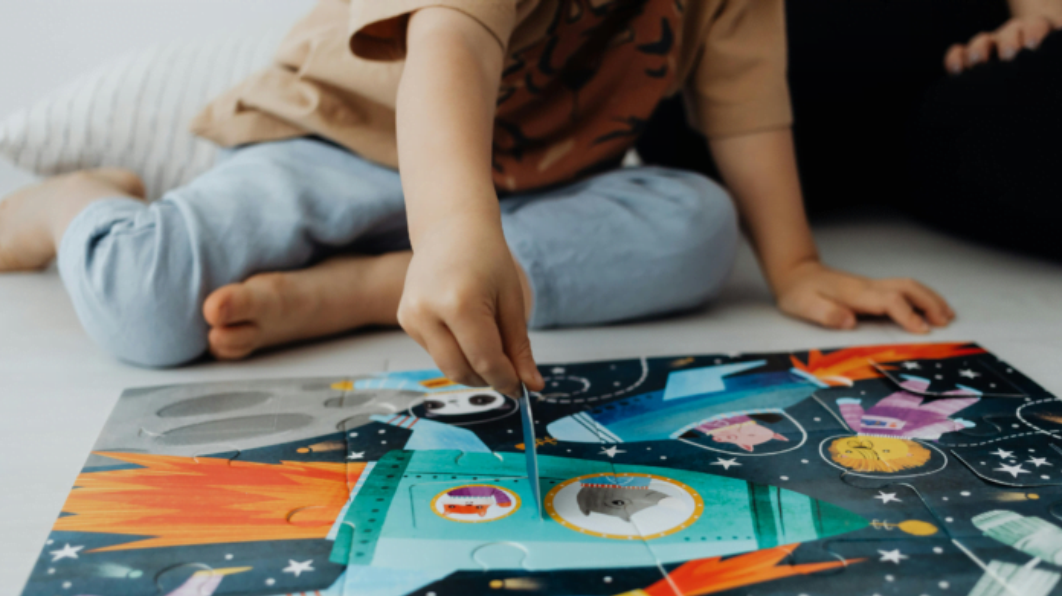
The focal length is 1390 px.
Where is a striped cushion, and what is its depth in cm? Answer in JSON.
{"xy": [133, 113], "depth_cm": 119.4}
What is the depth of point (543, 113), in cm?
98.2
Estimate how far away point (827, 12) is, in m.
1.177
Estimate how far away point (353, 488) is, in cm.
72.0
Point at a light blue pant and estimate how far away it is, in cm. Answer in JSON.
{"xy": [365, 212], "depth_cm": 95.0}
